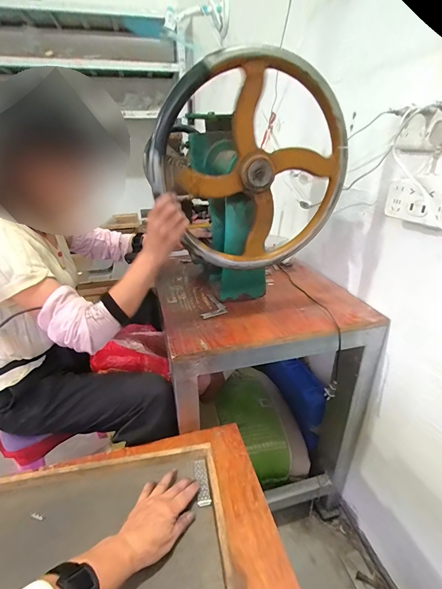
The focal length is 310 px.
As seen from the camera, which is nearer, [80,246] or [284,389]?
[80,246]

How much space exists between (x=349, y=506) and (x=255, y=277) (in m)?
0.80

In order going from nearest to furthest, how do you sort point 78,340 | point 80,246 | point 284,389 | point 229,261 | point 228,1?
1. point 78,340
2. point 229,261
3. point 80,246
4. point 284,389
5. point 228,1

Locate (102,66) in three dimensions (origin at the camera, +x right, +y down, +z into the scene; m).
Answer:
(-0.785, -1.510, 2.029)

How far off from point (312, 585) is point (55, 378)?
931 millimetres

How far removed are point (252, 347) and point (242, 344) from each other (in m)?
0.02

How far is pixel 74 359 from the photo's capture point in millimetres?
816

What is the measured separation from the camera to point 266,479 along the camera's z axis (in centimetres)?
96.1

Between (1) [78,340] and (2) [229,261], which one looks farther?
(2) [229,261]

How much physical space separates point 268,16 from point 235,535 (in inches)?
65.93

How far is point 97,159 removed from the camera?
115.7 cm

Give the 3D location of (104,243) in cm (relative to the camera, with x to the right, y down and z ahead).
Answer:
(-36.1, -16.0, 95.3)

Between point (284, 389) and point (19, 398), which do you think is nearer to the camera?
point (19, 398)

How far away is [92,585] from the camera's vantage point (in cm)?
33.0

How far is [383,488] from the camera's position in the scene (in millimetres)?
853

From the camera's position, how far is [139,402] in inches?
26.61

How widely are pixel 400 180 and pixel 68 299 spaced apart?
67.3cm

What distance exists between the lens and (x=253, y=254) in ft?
2.19

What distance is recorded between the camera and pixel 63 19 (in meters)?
1.85

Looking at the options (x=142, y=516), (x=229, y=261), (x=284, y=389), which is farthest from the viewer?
(x=284, y=389)

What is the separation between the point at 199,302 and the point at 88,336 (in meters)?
0.30

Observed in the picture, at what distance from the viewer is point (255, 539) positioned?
0.50 meters

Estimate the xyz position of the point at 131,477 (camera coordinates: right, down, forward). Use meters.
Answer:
(-0.156, 0.321, 0.537)
